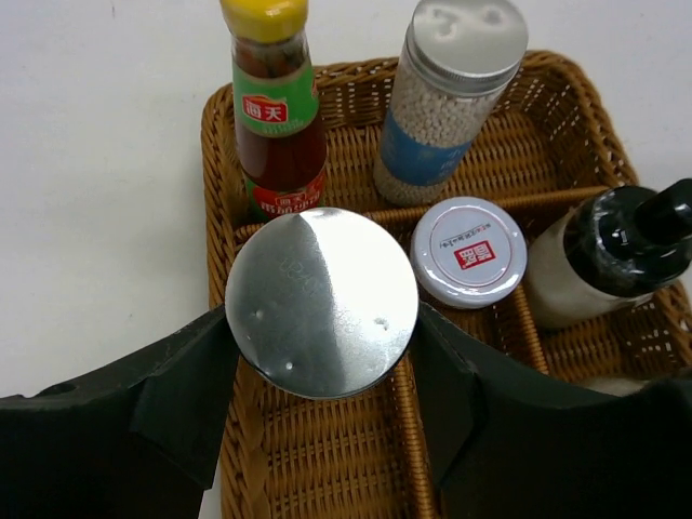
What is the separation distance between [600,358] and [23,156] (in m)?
0.482

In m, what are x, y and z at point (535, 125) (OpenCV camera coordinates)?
(0.169, -0.120, 0.358)

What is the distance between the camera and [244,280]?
0.121 metres

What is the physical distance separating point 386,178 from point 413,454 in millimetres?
186

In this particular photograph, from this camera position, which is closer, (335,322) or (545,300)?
(335,322)

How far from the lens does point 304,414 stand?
11.11 inches

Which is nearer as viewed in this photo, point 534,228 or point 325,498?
point 325,498

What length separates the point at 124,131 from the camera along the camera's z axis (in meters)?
0.359

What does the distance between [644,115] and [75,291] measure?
512 millimetres

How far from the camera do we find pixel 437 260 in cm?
22.0

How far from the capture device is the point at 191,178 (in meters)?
0.346

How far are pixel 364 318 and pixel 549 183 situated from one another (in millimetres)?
295

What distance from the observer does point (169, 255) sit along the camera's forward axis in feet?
1.060

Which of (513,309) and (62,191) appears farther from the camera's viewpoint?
(62,191)

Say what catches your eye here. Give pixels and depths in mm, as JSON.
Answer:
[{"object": "wicker tray", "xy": [324, 466], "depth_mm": 271}, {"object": "silver-lidded shaker", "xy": [322, 298], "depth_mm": 119}]

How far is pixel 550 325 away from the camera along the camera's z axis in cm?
29.2

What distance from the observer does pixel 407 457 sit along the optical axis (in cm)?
23.4

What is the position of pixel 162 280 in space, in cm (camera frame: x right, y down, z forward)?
(-13.2, 1.1, 31.7)
